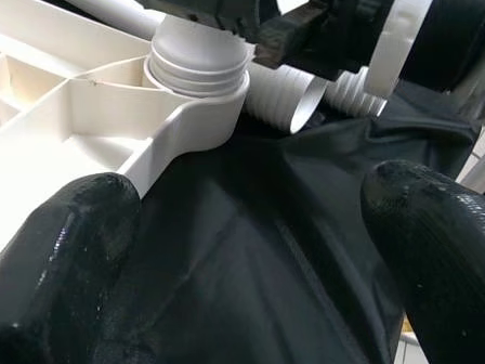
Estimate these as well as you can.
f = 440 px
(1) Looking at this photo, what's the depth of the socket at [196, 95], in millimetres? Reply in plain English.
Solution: The socket at [196, 95] appears at a camera distance of 191 millimetres.
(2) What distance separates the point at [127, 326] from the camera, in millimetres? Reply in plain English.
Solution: The camera sees the point at [127, 326] at a depth of 143 millimetres.
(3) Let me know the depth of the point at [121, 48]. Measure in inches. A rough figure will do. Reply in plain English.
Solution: Seen from the camera, the point at [121, 48] lies at a depth of 8 inches.
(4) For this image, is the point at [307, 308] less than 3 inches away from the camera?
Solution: No
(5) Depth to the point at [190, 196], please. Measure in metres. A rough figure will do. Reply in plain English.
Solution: The point at [190, 196] is at a depth of 0.19 metres.
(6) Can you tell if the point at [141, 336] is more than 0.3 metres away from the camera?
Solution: No
